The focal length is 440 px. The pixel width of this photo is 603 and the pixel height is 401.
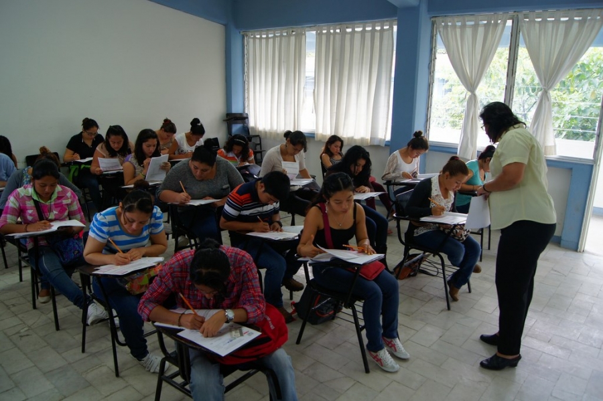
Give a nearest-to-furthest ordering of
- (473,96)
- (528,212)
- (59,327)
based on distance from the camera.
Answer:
1. (528,212)
2. (59,327)
3. (473,96)

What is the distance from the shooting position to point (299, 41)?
752 cm

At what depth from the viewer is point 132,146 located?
5.70 m

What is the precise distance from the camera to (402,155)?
17.6 feet

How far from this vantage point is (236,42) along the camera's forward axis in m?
8.20

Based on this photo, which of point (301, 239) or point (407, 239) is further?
point (407, 239)

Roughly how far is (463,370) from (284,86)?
19.9 ft

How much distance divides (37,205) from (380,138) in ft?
16.2

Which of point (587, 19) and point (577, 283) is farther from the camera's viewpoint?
point (587, 19)

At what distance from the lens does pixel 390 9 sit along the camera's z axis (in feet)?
21.1

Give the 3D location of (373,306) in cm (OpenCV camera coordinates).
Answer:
(44, 65, 273)

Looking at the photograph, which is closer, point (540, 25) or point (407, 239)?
point (407, 239)

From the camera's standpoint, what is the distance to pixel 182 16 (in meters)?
7.29

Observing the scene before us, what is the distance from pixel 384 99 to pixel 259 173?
2.55 m

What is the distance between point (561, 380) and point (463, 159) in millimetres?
3839

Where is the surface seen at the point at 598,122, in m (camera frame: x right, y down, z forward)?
(3.42, -0.90, 5.12)

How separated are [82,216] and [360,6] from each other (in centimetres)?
515

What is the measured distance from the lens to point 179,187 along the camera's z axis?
3871mm

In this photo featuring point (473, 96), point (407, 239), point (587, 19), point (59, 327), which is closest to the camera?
point (59, 327)

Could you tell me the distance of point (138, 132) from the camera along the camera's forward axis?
688 centimetres

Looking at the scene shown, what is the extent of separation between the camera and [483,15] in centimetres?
577

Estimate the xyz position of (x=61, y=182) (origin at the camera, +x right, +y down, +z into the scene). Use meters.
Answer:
(-1.99, -0.15, 3.69)

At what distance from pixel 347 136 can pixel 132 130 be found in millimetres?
3346
